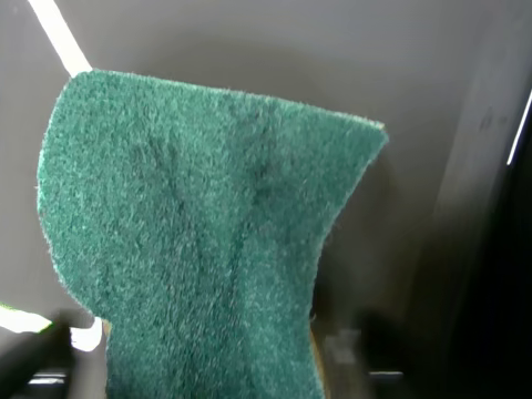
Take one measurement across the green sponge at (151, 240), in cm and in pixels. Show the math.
Physical size ≈ 5.8 cm
Endpoints: (41, 222), (316, 267)
Size in the image = √((316 − 41)² + (267 − 222)²) = 279 px
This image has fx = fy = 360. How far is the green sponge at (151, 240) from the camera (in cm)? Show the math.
Distance = focal length × physical size ÷ size in the image = 360 × 5.8 ÷ 279 = 7.5 cm
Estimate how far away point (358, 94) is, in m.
0.097
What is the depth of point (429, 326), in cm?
10.3
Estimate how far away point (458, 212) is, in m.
0.099
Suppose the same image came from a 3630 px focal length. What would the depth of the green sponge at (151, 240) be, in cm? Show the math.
Distance = focal length × physical size ÷ size in the image = 3630 × 5.8 ÷ 279 = 75.5 cm
